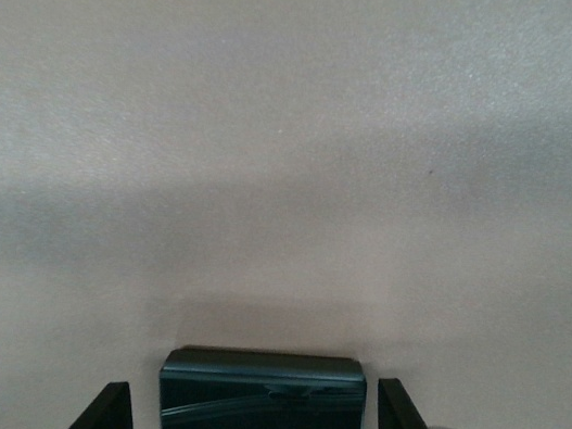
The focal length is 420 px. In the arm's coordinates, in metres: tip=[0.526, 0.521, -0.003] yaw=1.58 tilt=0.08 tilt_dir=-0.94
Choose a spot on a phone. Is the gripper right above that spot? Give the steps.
Phone: pixel (263, 425)
Spot straight below the gripper: (255, 388)
Gap right in the image ≈ 0.005 m
Gap up in the image ≈ -0.003 m
Image right, in the arm's axes = (cos(yaw), sin(yaw)) = (cos(1.58), sin(1.58)) = (-0.009, 1.000)
Image up, in the arm's axes = (-sin(yaw), cos(yaw)) = (-1.000, -0.009)
Move = gap right × image right + gap up × image up = 0.005 × (-0.009, 1.000) + (-0.003) × (-1.000, -0.009) = (0.003, 0.005) m
Goal = tip + move = (0.526, 0.521) + (0.003, 0.005) = (0.529, 0.526) m
Length of the move = √(0.003² + 0.005²) = 0.006 m
Lined up (within 0.02 m)? 0.006 < 0.02, so yes
